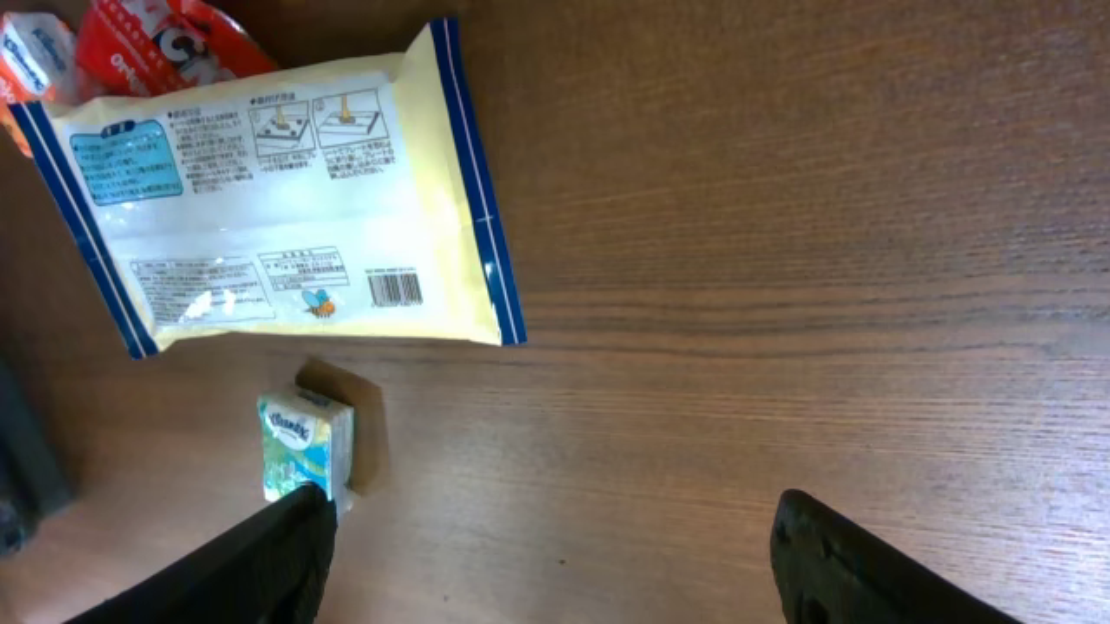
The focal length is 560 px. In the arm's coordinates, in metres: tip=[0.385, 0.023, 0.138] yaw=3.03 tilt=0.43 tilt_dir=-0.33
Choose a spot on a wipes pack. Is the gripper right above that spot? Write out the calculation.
Wipes pack: pixel (274, 196)
Spot straight below the gripper: (704, 288)
Gap right in the picture ≈ -0.178 m
Gap up in the picture ≈ 0.030 m
Picture right, in the arm's axes = (cos(yaw), sin(yaw)) = (cos(3.03), sin(3.03)) = (-0.994, 0.111)
Picture up, in the arm's axes = (-sin(yaw), cos(yaw)) = (-0.111, -0.994)
Move = gap right × picture right + gap up × picture up = -0.178 × (-0.994, 0.111) + 0.030 × (-0.111, -0.994) = (0.174, -0.050) m
New position = tip + move = (0.385, 0.023) + (0.174, -0.050) = (0.559, -0.027) m
Length of the move = √(0.174² + (-0.050)²) = 0.181 m
Lined up (within 0.02 m)? 0.181 ≥ 0.02, so no
